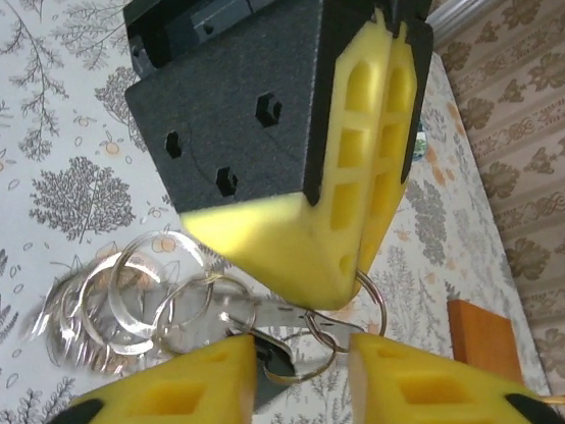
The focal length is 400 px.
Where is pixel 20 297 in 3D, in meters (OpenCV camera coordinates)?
(-0.146, 0.048, 0.228)

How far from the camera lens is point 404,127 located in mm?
97

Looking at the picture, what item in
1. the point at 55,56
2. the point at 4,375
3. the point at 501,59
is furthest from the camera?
the point at 501,59

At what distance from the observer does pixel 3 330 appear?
0.714ft

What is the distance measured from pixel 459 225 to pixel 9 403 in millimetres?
541

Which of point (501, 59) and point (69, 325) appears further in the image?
point (501, 59)

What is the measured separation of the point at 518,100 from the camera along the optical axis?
666 millimetres

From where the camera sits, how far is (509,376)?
0.467 metres

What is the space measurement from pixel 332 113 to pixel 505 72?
77.4 cm

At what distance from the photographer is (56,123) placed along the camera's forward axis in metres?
0.275

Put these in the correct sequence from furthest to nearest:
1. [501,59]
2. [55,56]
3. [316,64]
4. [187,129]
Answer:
[501,59] > [55,56] > [187,129] > [316,64]

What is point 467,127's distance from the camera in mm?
737

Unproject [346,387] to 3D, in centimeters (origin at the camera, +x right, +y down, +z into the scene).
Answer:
(5.4, 14.9, 33.9)

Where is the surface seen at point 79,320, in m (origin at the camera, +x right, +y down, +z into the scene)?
(-0.120, 0.064, 0.240)

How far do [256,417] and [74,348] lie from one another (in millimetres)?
131

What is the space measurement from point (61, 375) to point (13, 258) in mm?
72

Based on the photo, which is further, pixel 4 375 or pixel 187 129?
pixel 4 375

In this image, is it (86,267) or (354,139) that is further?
(86,267)

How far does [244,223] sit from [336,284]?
0.025 meters

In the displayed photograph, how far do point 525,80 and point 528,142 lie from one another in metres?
0.114

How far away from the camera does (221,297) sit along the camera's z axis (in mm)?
291

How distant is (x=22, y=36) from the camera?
0.929 ft

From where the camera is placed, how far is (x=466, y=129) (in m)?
0.738
